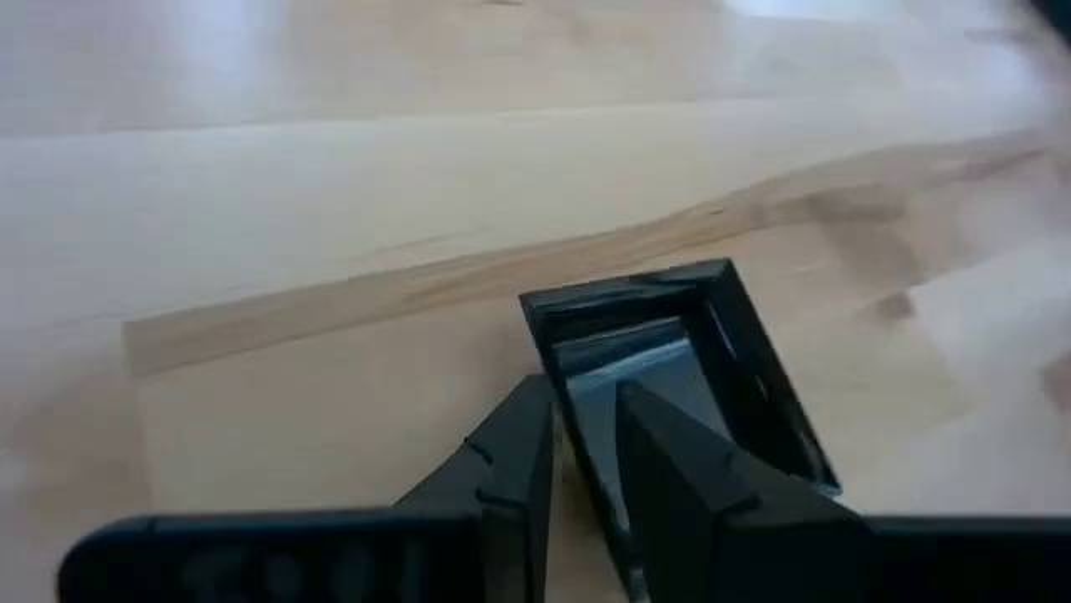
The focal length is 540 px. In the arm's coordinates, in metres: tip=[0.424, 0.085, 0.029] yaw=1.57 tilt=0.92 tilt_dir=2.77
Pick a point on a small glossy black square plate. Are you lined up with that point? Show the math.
Small glossy black square plate: pixel (660, 329)
Going straight down, the gripper lands at: (573, 410)
Offset right in the image ≈ 0.025 m
Offset up in the image ≈ 0.024 m
Image right, in the arm's axes = (cos(yaw), sin(yaw)) = (cos(1.57), sin(1.57)) = (0.001, 1.000)
Image up, in the arm's axes = (-sin(yaw), cos(yaw)) = (-1.000, 0.001)
Move = offset right × image right + offset up × image up = 0.025 × (0.001, 1.000) + 0.024 × (-1.000, 0.001) = (-0.024, 0.025) m
Goal = tip + move = (0.424, 0.085) + (-0.024, 0.025) = (0.400, 0.110) m
Length of the move = √((-0.024)² + 0.025²) = 0.035 m
Lined up (within 0.02 m)? 0.035 ≥ 0.02, so no
